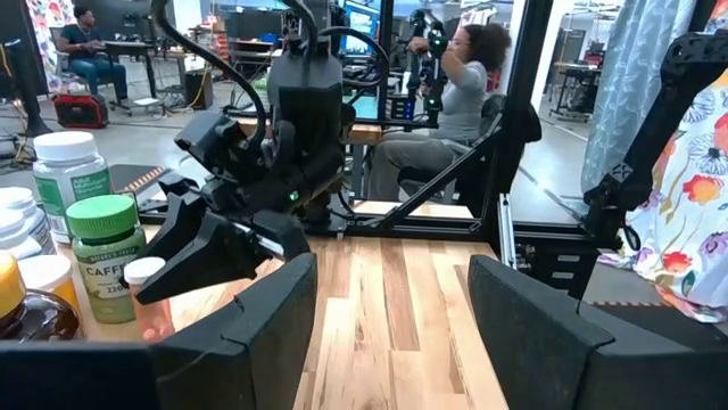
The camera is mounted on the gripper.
Moving your eyes downward from the top of the picture, which do you hit first: the amber jar @ (39, 318) or the cap @ (102, 215)?

the cap

If y counts upward from the bottom of the image, does max(y of the amber jar @ (39, 318), y of the cap @ (102, 215)) equal the y of the amber jar @ (39, 318)?

no

